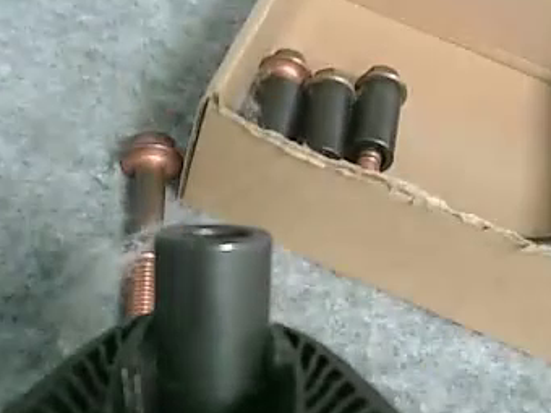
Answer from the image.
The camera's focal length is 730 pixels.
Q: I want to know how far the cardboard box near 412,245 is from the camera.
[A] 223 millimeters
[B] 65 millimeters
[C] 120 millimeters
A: [A]
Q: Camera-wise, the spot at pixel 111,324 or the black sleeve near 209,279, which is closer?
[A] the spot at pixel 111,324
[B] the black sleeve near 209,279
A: [B]
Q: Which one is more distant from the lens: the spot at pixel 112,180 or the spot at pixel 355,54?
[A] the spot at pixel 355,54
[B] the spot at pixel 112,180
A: [A]
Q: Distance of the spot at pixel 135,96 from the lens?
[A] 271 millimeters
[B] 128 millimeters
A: [A]
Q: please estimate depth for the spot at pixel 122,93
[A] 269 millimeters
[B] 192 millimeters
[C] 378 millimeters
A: [A]
